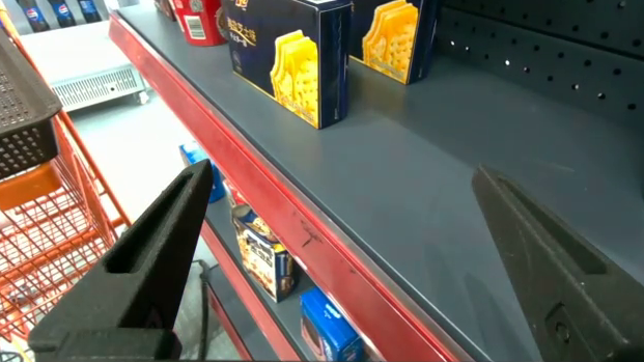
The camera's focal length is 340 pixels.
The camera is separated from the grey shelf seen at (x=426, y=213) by 22.0 centimetres.
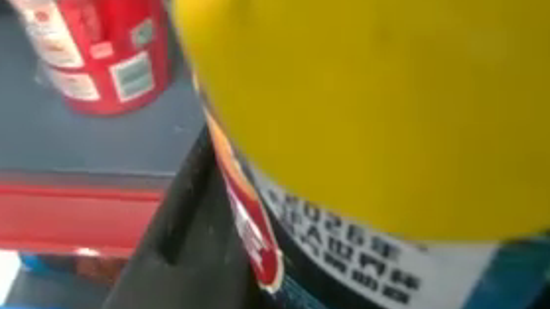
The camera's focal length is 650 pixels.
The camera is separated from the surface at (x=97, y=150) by 36.5 centimetres.
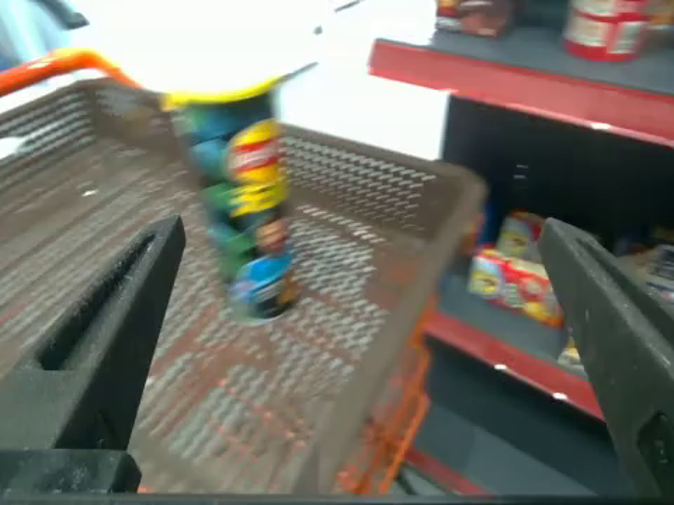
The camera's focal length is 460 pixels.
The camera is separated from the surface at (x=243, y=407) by 35.5 centimetres.
